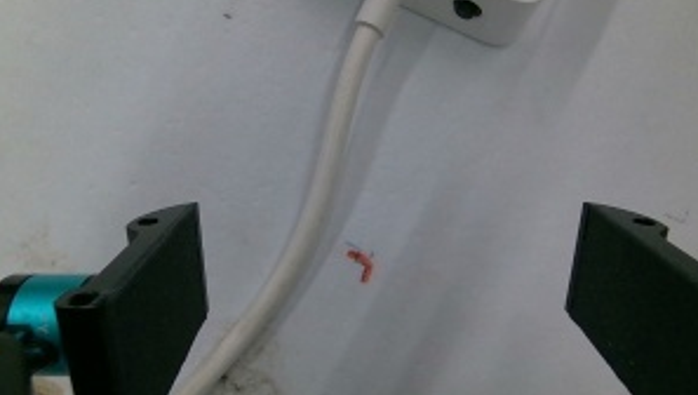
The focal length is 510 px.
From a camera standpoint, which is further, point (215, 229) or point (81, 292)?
point (215, 229)

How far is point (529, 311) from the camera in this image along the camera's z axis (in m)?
0.162

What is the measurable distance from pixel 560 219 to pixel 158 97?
0.452 ft

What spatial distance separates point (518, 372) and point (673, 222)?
70 mm

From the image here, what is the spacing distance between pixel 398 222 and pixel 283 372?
61mm

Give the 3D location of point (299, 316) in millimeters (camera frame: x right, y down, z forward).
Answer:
(-16, 38, 163)

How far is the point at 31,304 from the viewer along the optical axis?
7.7 cm

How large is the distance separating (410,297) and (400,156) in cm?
4.6

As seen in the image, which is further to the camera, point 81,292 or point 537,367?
point 537,367

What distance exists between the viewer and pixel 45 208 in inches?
6.60

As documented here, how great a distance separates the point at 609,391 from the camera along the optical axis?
16.0 centimetres

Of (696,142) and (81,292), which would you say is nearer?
(81,292)

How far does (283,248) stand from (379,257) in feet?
0.103

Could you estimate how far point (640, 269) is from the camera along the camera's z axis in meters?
0.088

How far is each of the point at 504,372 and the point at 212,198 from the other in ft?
0.360

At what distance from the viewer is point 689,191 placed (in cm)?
16.6

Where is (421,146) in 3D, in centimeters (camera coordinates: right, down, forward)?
(2.4, -1.6, 16.8)

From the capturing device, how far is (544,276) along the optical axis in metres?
0.164

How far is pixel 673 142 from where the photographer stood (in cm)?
16.7

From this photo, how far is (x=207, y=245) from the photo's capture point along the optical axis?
166mm

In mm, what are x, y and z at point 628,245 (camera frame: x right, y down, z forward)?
(50, 9, 91)
